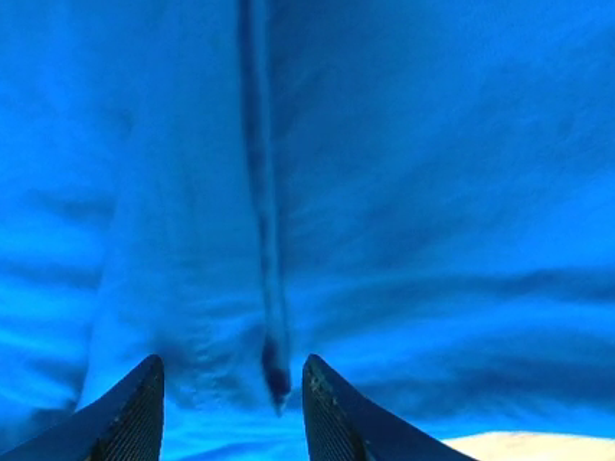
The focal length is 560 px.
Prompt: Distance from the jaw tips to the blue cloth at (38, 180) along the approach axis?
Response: around 23 millimetres

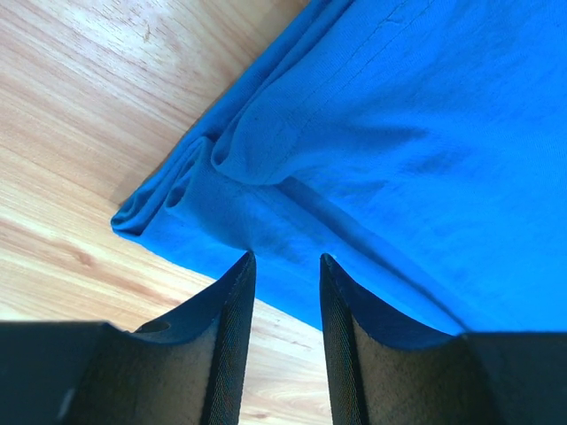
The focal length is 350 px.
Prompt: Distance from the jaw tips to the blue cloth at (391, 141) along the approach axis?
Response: around 21 millimetres

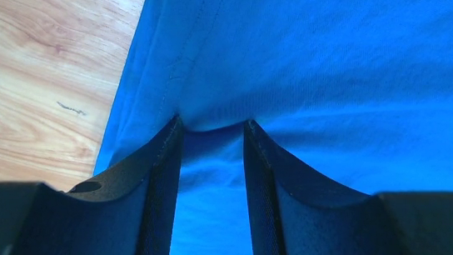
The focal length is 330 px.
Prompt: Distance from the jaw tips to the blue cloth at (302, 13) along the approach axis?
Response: around 19 millimetres

